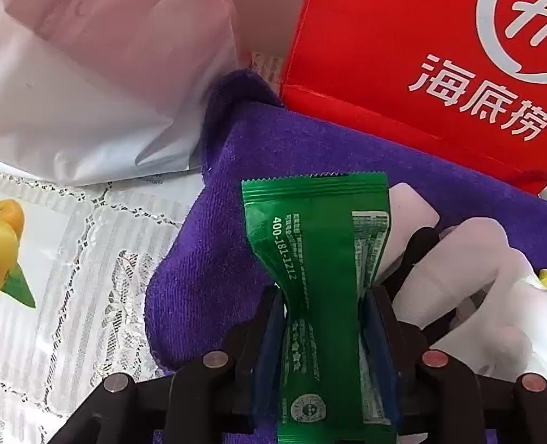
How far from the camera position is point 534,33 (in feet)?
0.345

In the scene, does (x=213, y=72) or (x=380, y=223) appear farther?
(x=213, y=72)

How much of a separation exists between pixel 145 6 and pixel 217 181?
3.47 inches

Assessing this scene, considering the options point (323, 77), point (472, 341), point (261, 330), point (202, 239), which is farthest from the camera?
point (323, 77)

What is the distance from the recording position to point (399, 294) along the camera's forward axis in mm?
134

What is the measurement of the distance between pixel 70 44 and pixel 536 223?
30.9cm

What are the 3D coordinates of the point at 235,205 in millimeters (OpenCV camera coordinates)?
(-18, -8, 158)

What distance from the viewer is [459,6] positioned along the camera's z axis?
0.361ft

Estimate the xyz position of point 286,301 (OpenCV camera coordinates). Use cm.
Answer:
(0.4, 2.8, 11.5)

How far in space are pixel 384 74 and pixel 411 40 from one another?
2.6 centimetres

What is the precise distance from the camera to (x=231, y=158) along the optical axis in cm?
16.7

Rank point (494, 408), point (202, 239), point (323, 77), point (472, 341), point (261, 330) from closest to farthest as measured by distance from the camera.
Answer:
point (494, 408) → point (261, 330) → point (472, 341) → point (202, 239) → point (323, 77)

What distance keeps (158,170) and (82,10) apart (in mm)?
109

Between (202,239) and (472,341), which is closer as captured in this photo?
(472,341)

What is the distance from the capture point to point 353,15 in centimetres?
13.2

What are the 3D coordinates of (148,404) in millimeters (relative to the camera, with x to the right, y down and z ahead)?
(-33, 45, 71)

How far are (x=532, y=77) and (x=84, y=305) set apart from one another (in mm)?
268

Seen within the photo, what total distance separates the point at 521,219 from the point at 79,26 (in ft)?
0.956

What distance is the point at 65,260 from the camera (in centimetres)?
16.0

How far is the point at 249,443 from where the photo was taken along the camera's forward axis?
0.435ft

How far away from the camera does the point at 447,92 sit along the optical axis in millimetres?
153

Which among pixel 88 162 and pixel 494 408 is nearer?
pixel 494 408

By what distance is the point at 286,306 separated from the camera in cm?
11.5
